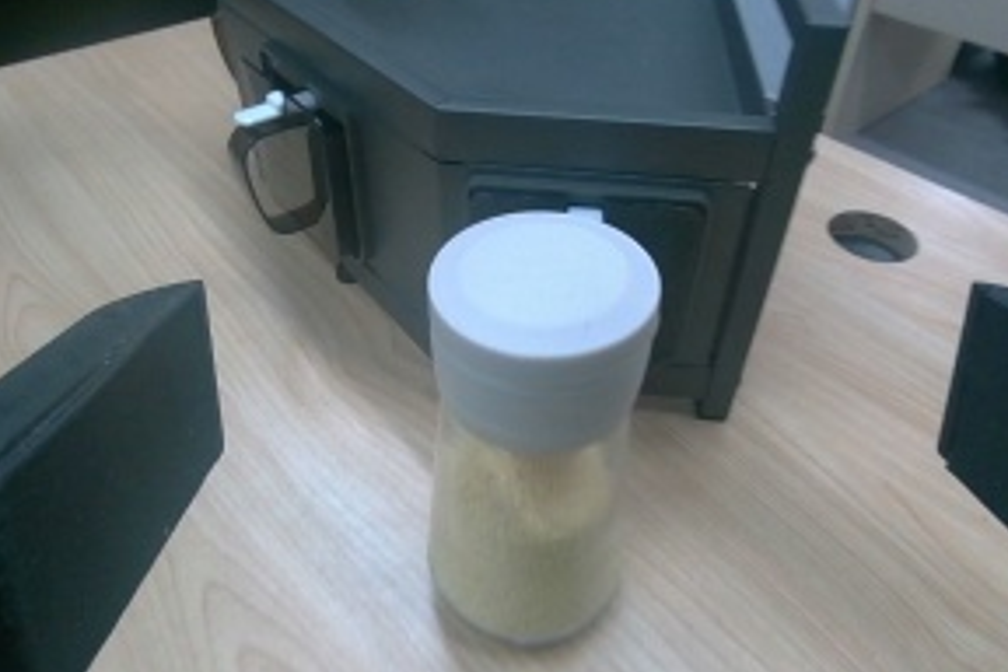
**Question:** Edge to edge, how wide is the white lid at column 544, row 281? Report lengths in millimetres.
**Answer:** 55 millimetres

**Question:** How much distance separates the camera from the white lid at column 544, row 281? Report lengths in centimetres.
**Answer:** 19.9 centimetres.

